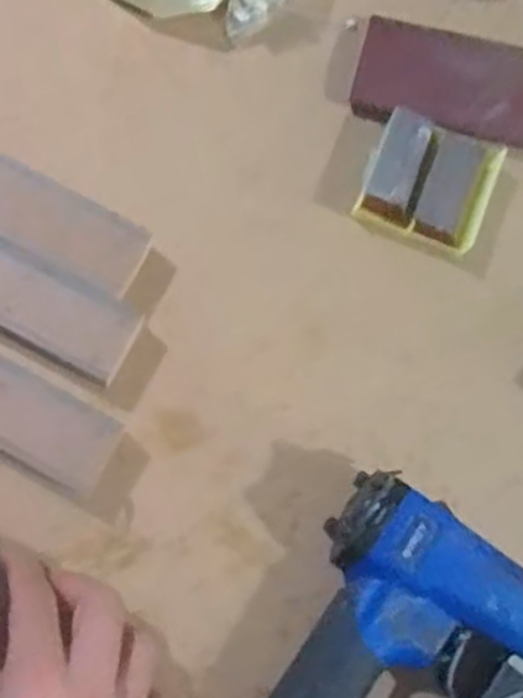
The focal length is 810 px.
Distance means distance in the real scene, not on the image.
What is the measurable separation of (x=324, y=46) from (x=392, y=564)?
28.8 centimetres

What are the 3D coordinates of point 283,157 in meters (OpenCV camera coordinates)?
(0.010, -0.106, 0.460)

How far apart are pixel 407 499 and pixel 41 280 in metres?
0.210

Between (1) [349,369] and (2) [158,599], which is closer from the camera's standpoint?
(2) [158,599]

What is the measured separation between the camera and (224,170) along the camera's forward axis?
0.455 meters

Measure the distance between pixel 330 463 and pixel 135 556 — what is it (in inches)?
4.38

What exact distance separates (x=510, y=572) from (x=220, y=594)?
0.447 feet

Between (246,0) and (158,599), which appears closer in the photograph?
(158,599)

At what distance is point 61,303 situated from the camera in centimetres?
40.6

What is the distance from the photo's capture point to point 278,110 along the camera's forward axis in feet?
1.525

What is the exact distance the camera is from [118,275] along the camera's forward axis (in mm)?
414

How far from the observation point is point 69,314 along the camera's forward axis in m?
0.406

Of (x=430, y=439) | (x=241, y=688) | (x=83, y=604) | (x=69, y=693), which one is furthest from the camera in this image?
(x=430, y=439)

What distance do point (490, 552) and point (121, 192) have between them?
0.853 feet

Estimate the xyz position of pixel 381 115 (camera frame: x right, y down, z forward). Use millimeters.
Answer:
(63, -129, 466)

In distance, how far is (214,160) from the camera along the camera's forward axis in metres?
0.455

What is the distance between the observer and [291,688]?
0.379 meters

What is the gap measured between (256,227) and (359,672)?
23.3 centimetres

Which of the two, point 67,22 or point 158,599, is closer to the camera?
point 158,599

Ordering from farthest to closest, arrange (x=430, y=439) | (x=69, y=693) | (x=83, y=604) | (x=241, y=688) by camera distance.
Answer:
(x=430, y=439)
(x=241, y=688)
(x=83, y=604)
(x=69, y=693)

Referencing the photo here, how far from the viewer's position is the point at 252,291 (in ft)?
1.467

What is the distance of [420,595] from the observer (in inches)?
15.18

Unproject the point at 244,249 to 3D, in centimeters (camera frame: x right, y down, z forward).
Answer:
(-1.2, -5.4, 45.0)
